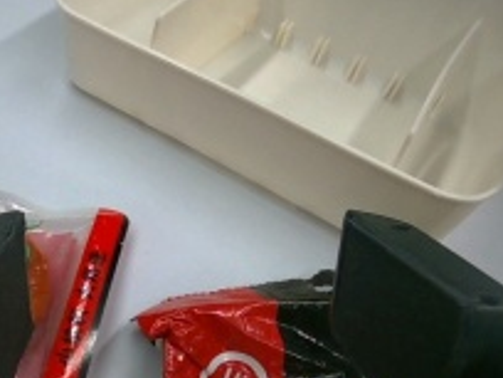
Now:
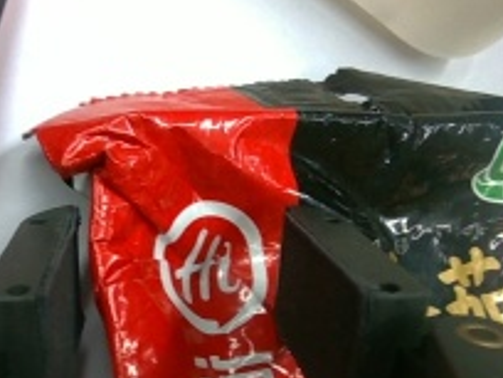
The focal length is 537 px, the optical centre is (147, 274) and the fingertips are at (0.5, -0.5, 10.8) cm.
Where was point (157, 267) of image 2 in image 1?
out of view
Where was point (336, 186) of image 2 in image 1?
[315, 341]
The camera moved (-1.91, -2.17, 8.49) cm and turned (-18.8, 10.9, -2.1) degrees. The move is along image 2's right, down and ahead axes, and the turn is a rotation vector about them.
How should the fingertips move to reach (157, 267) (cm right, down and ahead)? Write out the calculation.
Same point in image 1: out of view, so can't triangulate
Depth by eye ≈ 9.8 cm
Right of the camera = (x - centre x) * depth / focal length = (157 - 147) * 9.8 / 537 = 0.2 cm
Down from the camera = (y - centre y) * depth / focal length = (267 - 274) * 9.8 / 537 = -0.1 cm
From the fingertips = (right, down, depth) - fingertips = (0.2, -0.1, 9.8) - (0.5, -0.5, 10.8) = (-0.3, 0.4, -1.0) cm
Would closing now pinch that exact spot? yes
